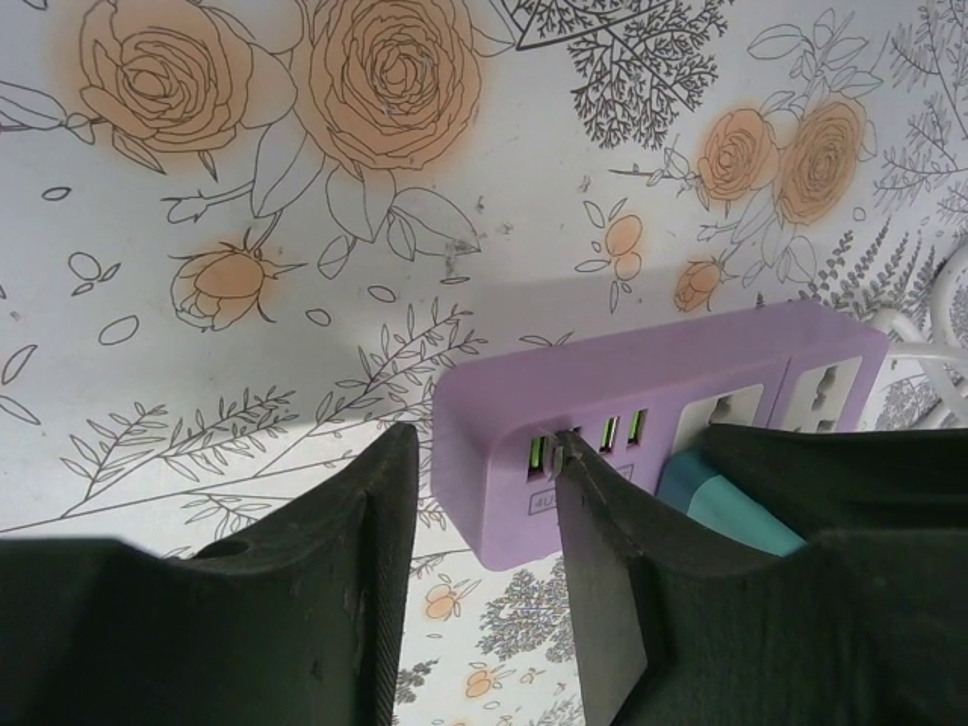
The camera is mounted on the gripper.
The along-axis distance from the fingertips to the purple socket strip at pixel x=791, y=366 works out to 4 centimetres.
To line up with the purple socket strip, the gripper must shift right.
